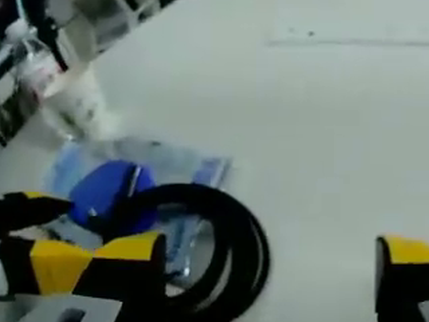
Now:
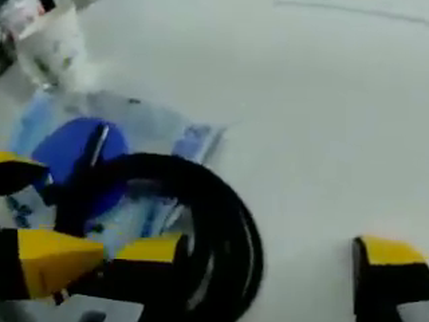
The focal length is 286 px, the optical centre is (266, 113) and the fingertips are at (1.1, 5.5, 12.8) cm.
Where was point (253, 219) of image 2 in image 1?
[261, 226]
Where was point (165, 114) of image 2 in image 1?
[184, 152]
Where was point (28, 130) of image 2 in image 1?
[62, 175]
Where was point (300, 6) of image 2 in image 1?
[290, 44]
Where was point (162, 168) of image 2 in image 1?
[187, 193]
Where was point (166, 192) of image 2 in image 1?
[191, 211]
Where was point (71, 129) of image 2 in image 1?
[103, 171]
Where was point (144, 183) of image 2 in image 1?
[172, 206]
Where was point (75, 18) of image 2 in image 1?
[93, 76]
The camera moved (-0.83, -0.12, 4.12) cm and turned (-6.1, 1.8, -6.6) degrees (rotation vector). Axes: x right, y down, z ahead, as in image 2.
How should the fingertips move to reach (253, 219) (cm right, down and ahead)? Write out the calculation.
Same point in image 1: (261, 226)
Lens distortion: small
Without the rotation = (261, 226) rotated by (6.1, -1.8, 6.6) degrees = (242, 191)
Parallax in y = 191 - 219 = -28 px
Pixels from centre = 191 - 113 = 78 px
Depth = (focal length * move down - pixels from centre * move ahead) / parallax = (286 * (-0.12) - 78 * 4.12) / (-28) = (-34.32 - 321.36) / (-28) = -355.68 / (-28) = 12.7 cm
Right of the camera ~ -0.6 cm
Down from the camera ~ 5.0 cm
From the fingertips = (right, down, depth) - fingertips = (-0.6, 5.0, 12.7) - (1.1, 5.5, 12.8) = (-1.7, -0.5, -0.1) cm
Between the fingers? yes
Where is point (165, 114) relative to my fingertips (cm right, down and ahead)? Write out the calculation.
Same point in image 1: (184, 152)
Lens distortion: small
Without the rotation = (184, 152) rotated by (6.1, -1.8, 6.6) degrees = (173, 111)
Parallax in x = 173 - 165 = 8 px, too small to triangulate
Depth by eye ~ 18.6 cm
Right of the camera ~ -6.9 cm
Down from the camera ~ 0.1 cm
From the fingertips = (right, down, depth) - fingertips = (-6.9, 0.1, 18.6) - (1.1, 5.5, 12.8) = (-8.0, -5.4, 5.8) cm
Between the fingers? no
